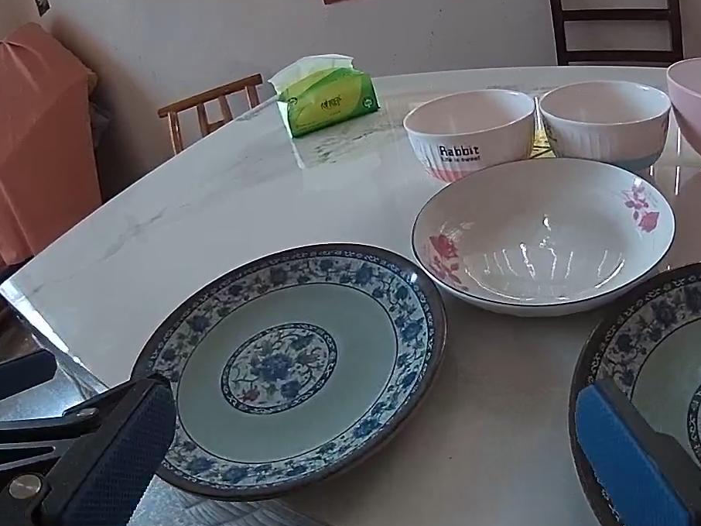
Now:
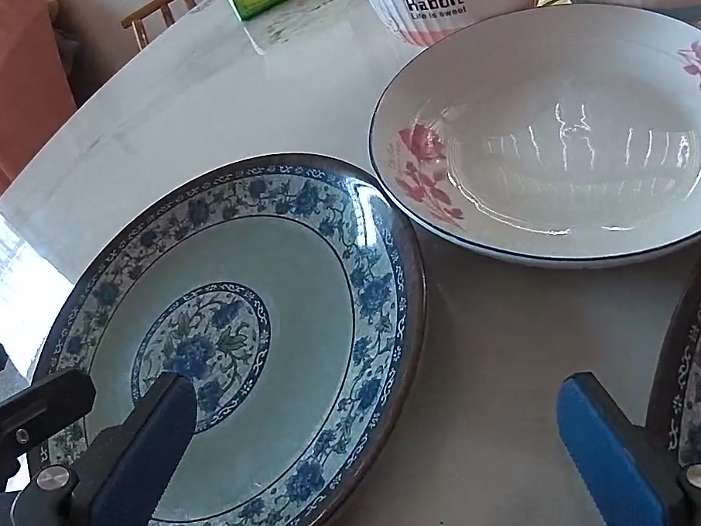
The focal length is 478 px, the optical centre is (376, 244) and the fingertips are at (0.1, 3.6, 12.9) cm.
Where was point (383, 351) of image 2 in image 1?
[418, 358]
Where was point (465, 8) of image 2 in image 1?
[479, 157]
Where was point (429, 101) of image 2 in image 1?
[450, 219]
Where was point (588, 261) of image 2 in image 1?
[541, 307]
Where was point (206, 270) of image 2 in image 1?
[284, 314]
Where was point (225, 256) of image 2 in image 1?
[300, 306]
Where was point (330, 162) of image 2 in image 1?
[382, 252]
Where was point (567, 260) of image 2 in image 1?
[530, 306]
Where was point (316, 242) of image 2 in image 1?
[370, 302]
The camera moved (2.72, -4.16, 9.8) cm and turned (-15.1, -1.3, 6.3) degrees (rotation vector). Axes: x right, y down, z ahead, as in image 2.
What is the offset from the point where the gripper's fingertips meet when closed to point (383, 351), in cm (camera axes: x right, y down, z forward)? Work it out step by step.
Match in image 1: (418, 358)
Lens distortion: small
With the camera's turn undone = (418, 358) rotated by (15.1, 1.3, -6.3) degrees = (433, 225)
Disparity in y = 225 - 351 = -126 px
Pixels from centre = 225 - 244 = -19 px
Depth = (focal length * move down - pixels from centre * move ahead) / disparity = (478 * (-4.16) - (-19) * 9.8) / (-126) = (-1988.48 - (-186.2)) / (-126) = -1802.28 / (-126) = 14.3 cm
Right of the camera = (x - centre x) * depth / focal length = (383 - 376) * 14.3 / 478 = 0.2 cm
Down from the camera = (y - centre y) * depth / focal length = (351 - 244) * 14.3 / 478 = 3.2 cm
Offset = (right, down, depth) - fingertips = (0.2, 3.2, 14.3) - (0.1, 3.6, 12.9) = (0.1, -0.4, 1.4) cm
Between the fingers? maybe
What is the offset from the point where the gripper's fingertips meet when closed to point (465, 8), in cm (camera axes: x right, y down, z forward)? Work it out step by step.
Match in image 1: (479, 157)
Lens distortion: too large to triangulate
Estimated depth: about 22.4 cm
Right of the camera: about 4.6 cm
Down from the camera: about -12.3 cm
Offset = (right, down, depth) - fingertips = (4.6, -12.3, 22.4) - (0.1, 3.6, 12.9) = (4.5, -15.9, 9.5) cm
Between the fingers? no
